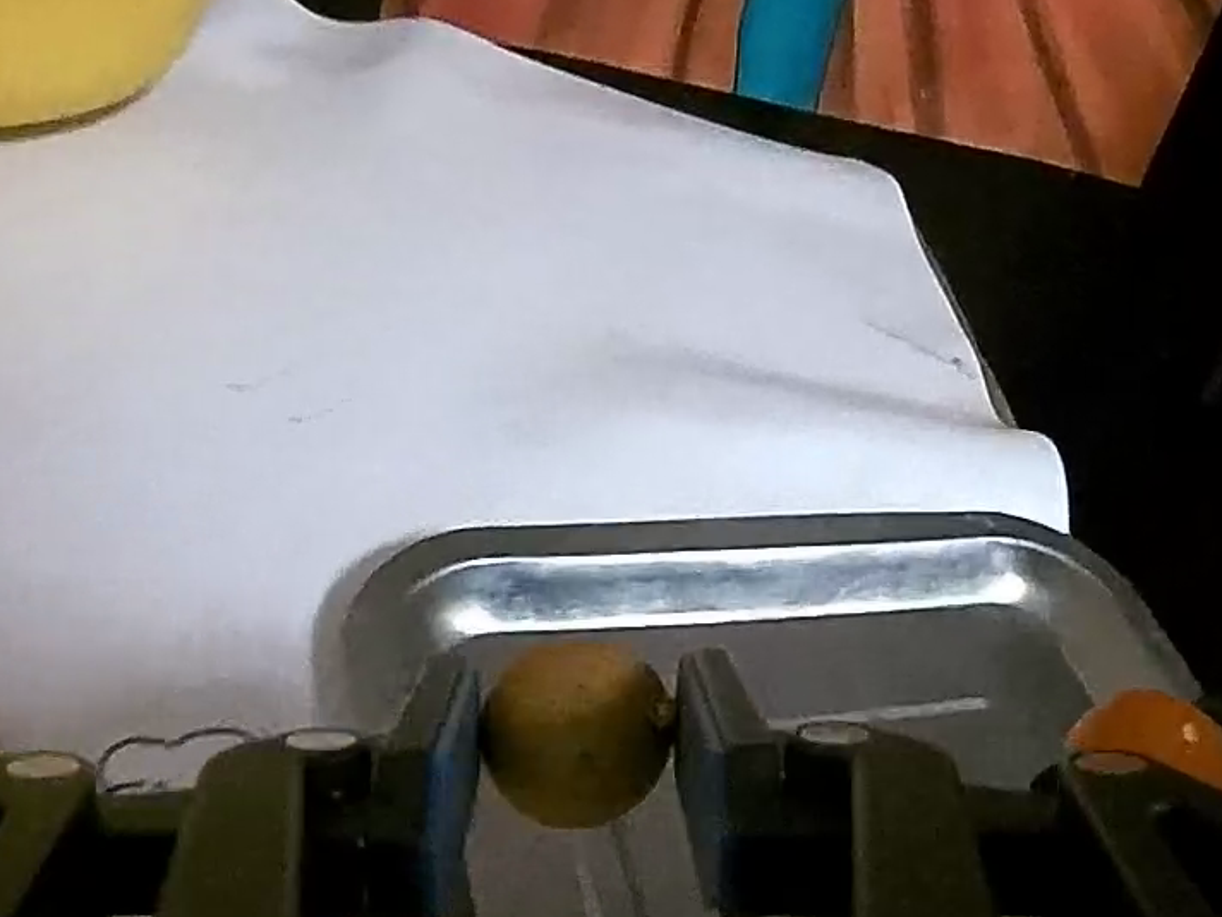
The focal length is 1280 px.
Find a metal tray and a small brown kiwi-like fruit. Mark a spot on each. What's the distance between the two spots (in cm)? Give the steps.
Metal tray: at (968, 637), depth ~ 31.7 cm
Small brown kiwi-like fruit: at (577, 730), depth ~ 14.2 cm
Offset in the image plane ~ 10.6 cm
Depth offset = 31.7 - 14.2 = 17.5 cm
Distance = sqrt(offset in the image plane**2 + depth offset**2) = sqrt(10.6**2 + 17.5**2) = 20.5 cm
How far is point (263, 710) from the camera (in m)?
0.258
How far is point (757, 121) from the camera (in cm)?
88.7
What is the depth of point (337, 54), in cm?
54.3
